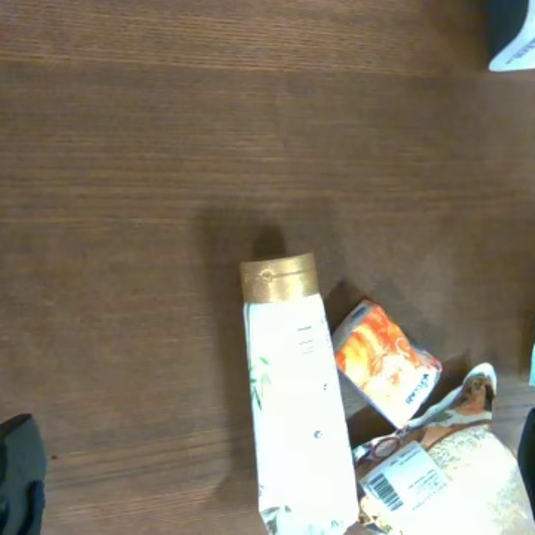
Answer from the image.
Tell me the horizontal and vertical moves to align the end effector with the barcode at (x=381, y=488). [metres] 0.064 to the right / 0.200 down
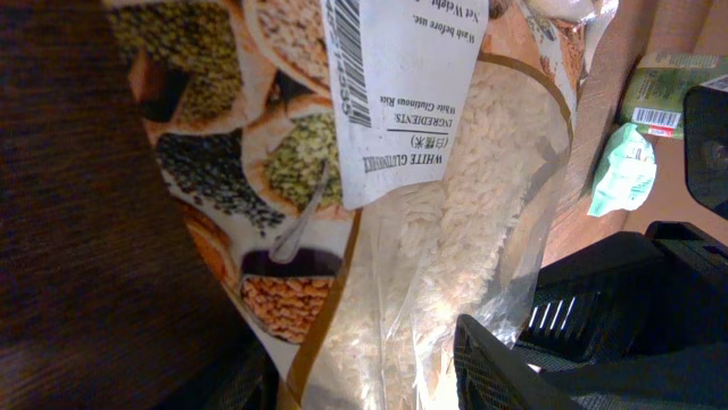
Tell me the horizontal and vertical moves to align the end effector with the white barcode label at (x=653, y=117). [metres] 0.238 to the right / 0.005 up
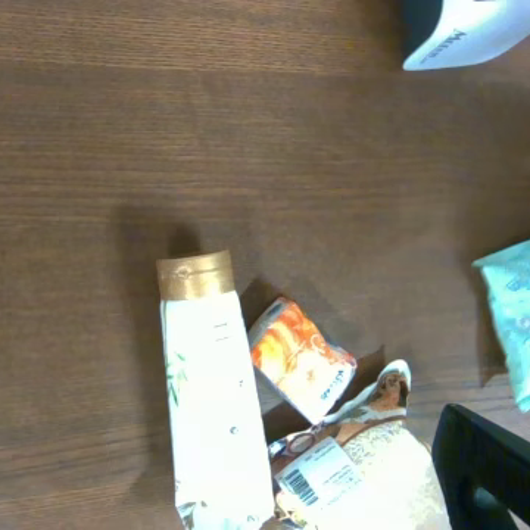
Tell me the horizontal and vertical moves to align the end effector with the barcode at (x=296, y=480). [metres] 0.064 to the right / 0.199 down
